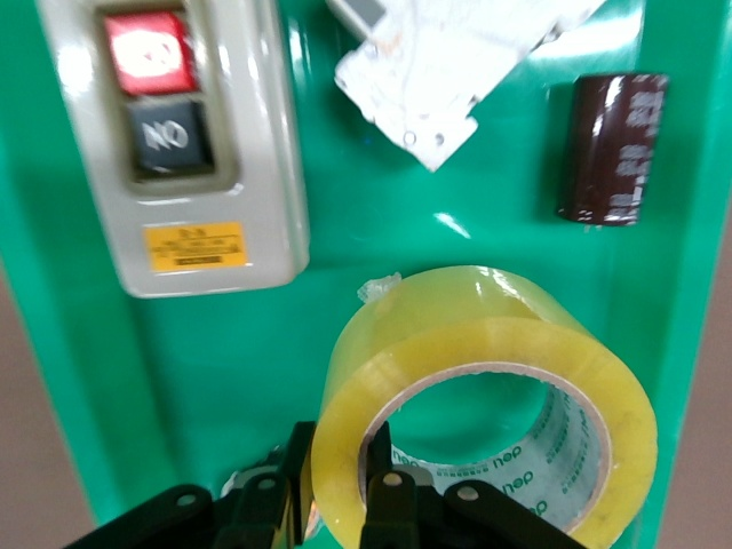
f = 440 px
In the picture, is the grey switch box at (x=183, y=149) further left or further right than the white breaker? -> left
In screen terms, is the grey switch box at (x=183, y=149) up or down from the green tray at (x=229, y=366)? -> up
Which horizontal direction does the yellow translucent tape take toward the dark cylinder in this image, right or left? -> right
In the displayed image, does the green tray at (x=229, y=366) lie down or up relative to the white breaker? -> down
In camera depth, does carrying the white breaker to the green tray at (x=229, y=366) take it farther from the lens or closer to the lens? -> farther
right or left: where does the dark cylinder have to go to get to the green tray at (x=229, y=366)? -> left
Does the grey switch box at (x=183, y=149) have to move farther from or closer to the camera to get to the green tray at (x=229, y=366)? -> farther
